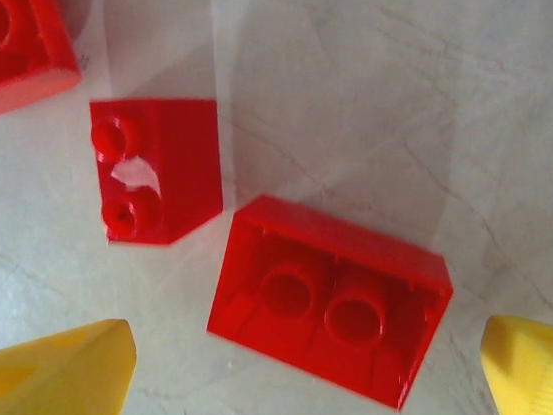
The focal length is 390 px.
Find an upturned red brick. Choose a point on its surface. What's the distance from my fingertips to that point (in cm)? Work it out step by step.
Where the fingertips would meet: at (306, 338), depth ~ 9.3 cm
Upturned red brick: at (330, 299), depth ~ 8.7 cm
Ahead = object depth - fingertip depth = 8.7 - 9.3 = -0.6 cm
Right of the fingertips ~ 0.5 cm
Down from the fingertips ~ -1.1 cm
Straight-line distance = sqrt(ahead**2 + right**2 + down**2) = sqrt((-0.6)**2 + 0.5**2 + (-1.1)**2) = 1.3 cm
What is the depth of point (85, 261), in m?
0.13
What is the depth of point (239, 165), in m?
0.11
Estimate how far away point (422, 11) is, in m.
0.09
